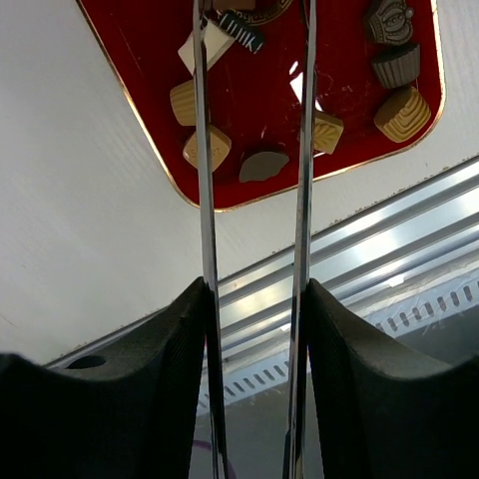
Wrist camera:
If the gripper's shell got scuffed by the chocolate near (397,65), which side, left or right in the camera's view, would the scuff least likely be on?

left

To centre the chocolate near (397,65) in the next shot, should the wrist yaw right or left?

right

